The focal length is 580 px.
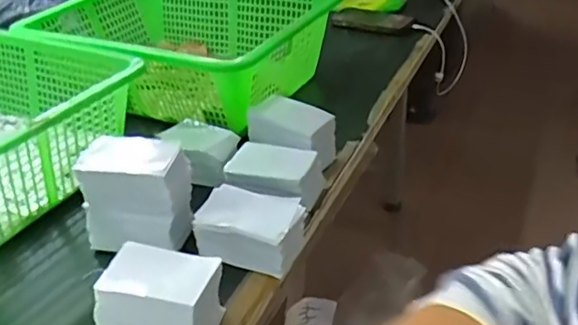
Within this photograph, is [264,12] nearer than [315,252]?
Yes

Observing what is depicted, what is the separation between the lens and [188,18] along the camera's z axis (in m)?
0.977

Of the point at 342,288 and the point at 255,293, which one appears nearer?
the point at 255,293

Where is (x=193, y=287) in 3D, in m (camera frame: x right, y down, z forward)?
(-0.072, 0.093, 0.434)

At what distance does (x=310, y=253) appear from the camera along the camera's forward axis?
140.3 centimetres

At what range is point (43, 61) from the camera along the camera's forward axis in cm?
74.9

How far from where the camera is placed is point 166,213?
0.531 m

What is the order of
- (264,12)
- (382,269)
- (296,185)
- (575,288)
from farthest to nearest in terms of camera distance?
(382,269) → (264,12) → (296,185) → (575,288)

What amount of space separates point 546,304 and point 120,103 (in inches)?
20.44

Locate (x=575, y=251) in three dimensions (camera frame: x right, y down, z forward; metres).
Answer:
(0.159, 0.049, 0.322)

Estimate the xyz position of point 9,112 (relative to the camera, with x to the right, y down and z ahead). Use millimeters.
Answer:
(-397, -71, 824)

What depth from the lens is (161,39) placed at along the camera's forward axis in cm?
100.9

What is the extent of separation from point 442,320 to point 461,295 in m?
0.019

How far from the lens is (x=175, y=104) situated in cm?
76.0

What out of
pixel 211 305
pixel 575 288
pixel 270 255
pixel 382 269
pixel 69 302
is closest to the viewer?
pixel 575 288

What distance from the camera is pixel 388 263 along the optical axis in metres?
1.384

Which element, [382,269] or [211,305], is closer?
[211,305]

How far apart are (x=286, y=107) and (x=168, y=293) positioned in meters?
0.306

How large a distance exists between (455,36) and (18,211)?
2.560 ft

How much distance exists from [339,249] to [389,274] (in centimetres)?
13.4

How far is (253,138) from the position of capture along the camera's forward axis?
0.675 meters

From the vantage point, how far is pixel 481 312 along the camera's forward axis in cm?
31.3

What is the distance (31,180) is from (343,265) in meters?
0.945
